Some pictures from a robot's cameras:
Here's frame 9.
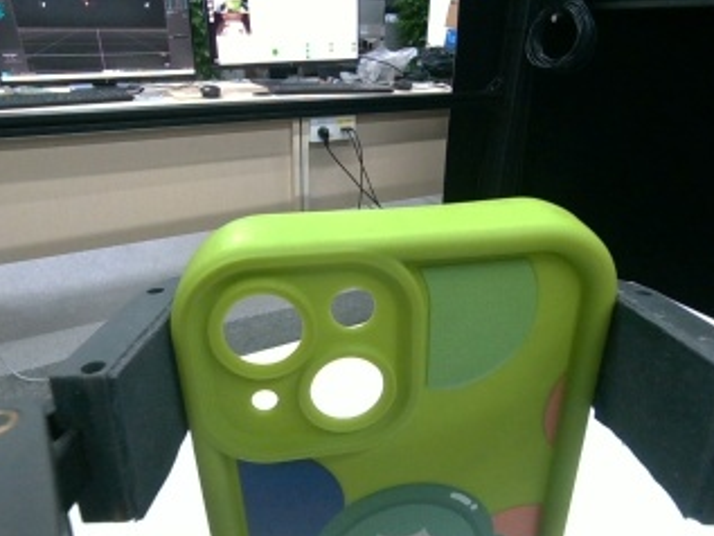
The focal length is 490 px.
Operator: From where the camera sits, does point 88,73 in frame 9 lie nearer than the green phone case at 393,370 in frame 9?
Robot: no
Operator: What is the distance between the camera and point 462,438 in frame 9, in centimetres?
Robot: ~9.0 centimeters
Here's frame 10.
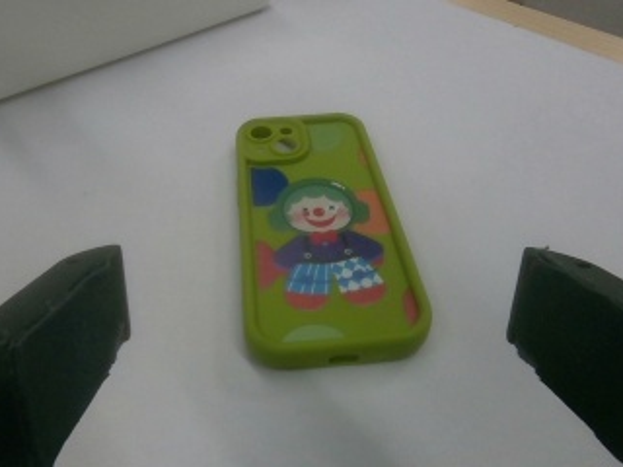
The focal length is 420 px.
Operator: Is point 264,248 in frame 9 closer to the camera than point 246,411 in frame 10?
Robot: yes
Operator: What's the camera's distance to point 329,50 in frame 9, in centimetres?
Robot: ~195.1 centimeters
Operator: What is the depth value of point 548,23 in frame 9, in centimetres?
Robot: ~124.0 centimeters
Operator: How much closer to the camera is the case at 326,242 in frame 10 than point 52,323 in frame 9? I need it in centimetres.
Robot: 153.9 centimeters
